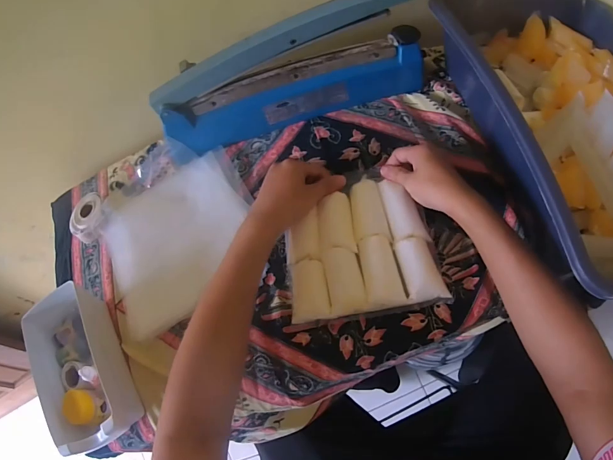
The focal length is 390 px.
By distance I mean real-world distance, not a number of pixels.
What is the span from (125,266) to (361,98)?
43.0 cm

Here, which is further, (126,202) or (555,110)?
(126,202)

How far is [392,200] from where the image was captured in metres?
0.479

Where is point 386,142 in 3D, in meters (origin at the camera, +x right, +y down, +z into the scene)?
(0.115, -0.130, 0.555)

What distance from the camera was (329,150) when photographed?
554 millimetres

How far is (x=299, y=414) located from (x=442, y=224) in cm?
34.1

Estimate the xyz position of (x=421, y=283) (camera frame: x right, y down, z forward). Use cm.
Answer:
(13.2, 6.1, 43.2)

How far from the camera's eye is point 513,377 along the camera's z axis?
0.587 metres

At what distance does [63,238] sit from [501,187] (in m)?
0.701

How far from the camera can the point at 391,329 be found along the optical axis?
1.445 ft

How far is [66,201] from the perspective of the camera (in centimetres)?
62.1

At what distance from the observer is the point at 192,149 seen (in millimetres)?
564

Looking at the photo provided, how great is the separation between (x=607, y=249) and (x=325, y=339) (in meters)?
0.372

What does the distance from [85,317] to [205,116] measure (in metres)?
0.312

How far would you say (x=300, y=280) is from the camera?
18.22 inches

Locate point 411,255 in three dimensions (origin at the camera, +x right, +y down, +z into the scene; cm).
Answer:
(12.1, 2.9, 44.1)

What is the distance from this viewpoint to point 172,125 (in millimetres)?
523

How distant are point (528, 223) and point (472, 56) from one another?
0.235m

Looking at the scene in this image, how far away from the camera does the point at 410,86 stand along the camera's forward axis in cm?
56.7
